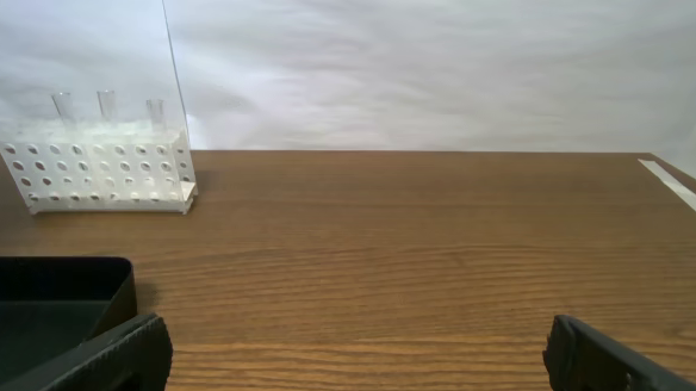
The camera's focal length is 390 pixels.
**After going 700 mm forward, am I still short of the pale rack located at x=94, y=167? Reply YES or NO.**
NO

**What's the sideways correction so the jaws line up with the pale rack?**
312 mm left

